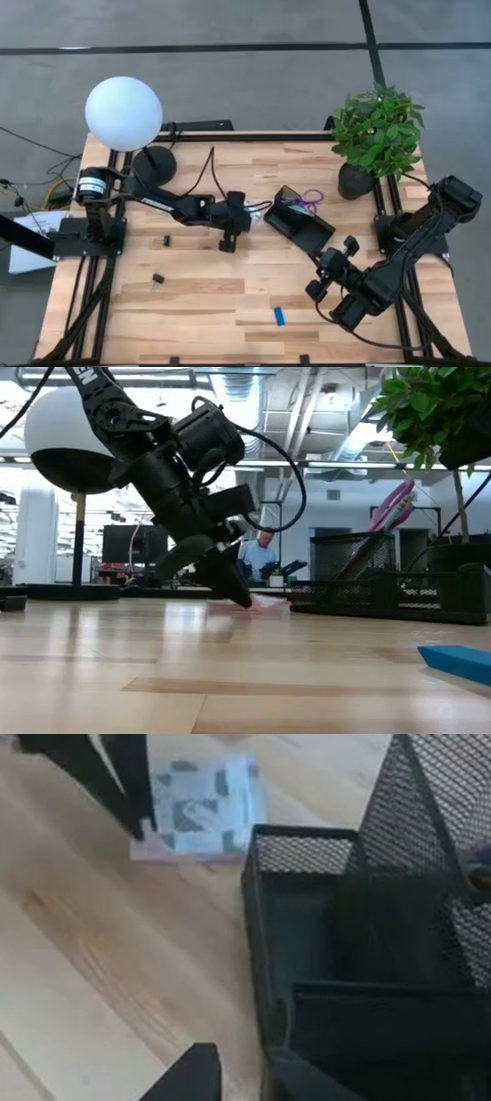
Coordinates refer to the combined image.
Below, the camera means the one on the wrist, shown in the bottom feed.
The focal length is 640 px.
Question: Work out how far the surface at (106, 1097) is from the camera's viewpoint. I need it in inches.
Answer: 9.7 inches

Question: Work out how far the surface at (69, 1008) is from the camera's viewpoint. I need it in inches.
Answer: 10.6 inches

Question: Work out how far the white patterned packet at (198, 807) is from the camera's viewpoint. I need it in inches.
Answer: 14.2 inches

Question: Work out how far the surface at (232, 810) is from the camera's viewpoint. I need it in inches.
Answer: 14.2 inches

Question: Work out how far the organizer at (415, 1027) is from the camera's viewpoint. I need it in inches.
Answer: 9.9 inches

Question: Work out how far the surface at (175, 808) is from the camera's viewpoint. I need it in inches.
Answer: 14.0 inches

